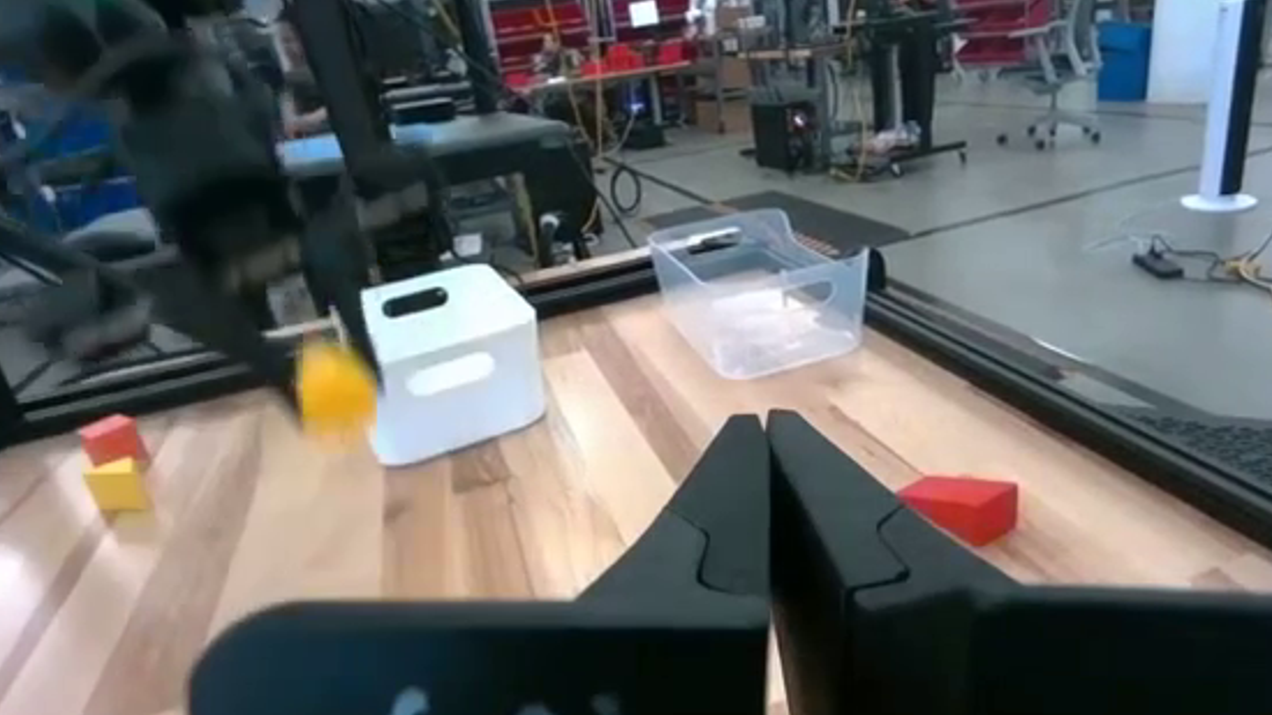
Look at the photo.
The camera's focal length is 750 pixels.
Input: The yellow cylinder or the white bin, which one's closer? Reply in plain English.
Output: The nearer to the camera, of the white bin and the yellow cylinder, is the yellow cylinder.
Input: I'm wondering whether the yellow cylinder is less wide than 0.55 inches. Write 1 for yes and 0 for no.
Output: 0
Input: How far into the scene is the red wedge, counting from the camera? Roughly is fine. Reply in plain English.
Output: From the viewpoint of this photo, the red wedge is 15 inches away.
